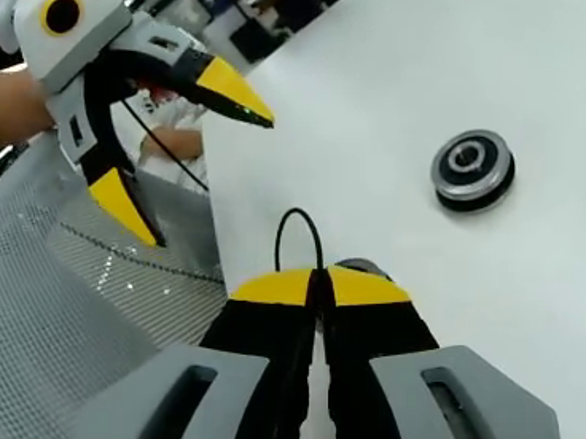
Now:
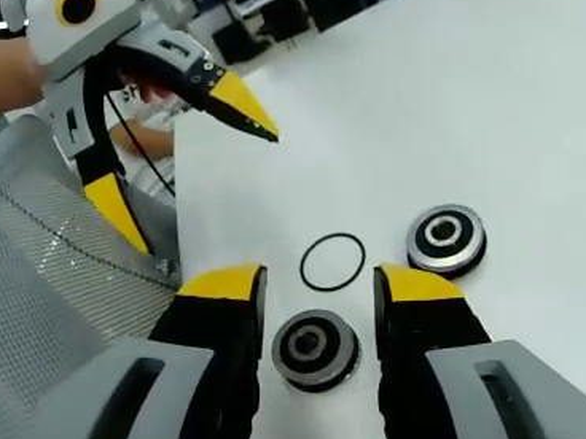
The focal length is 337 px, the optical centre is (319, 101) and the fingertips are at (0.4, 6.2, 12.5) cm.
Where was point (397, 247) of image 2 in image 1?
[424, 185]
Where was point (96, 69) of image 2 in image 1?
[94, 75]
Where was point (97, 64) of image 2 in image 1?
[95, 71]
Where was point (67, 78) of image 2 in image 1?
[67, 88]
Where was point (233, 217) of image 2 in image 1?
[256, 200]
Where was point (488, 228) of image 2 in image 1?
[511, 148]
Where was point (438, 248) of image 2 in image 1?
[464, 175]
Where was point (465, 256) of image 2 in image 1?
[493, 179]
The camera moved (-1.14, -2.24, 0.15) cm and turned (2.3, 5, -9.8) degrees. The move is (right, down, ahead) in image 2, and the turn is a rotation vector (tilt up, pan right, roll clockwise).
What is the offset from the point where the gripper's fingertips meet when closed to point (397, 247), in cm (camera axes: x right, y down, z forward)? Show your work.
Match in image 1: (424, 185)
Lens distortion: too large to triangulate
Depth by eye ≈ 18.2 cm
Right of the camera ≈ 4.6 cm
Down from the camera ≈ 8.6 cm
Offset = (right, down, depth) − fingertips = (4.6, 8.6, 18.2) − (0.4, 6.2, 12.5) = (4.2, 2.4, 5.7) cm
Between the fingers? no
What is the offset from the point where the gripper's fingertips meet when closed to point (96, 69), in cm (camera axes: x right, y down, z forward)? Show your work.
Match in image 1: (94, 75)
Lens distortion: too large to triangulate
Depth by eye ≈ 19.3 cm
Right of the camera ≈ -15.2 cm
Down from the camera ≈ -2.2 cm
Offset = (right, down, depth) − fingertips = (-15.2, -2.2, 19.3) − (0.4, 6.2, 12.5) = (-15.6, -8.4, 6.8) cm
Between the fingers? no
